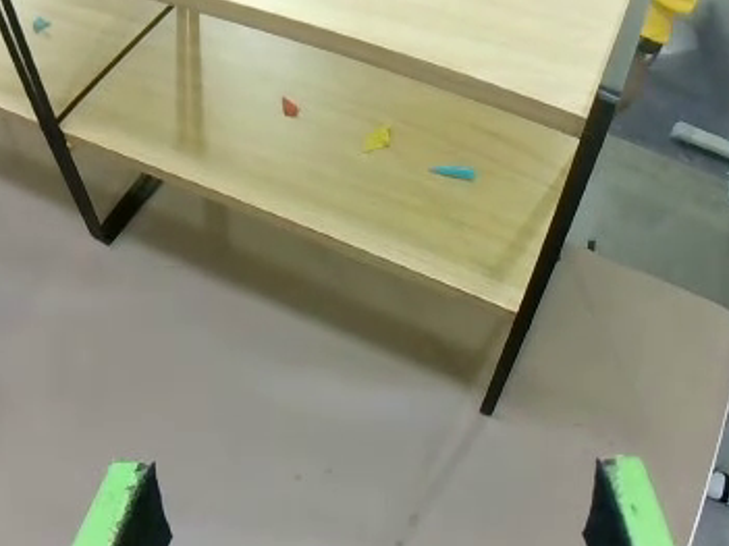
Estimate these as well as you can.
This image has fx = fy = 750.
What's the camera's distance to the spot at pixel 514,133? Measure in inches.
23.8
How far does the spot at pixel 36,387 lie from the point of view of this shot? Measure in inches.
24.5
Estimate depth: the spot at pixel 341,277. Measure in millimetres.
699
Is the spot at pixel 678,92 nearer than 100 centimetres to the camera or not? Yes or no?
no
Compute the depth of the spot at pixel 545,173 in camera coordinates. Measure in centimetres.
57.7
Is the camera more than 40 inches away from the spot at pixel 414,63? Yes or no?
no
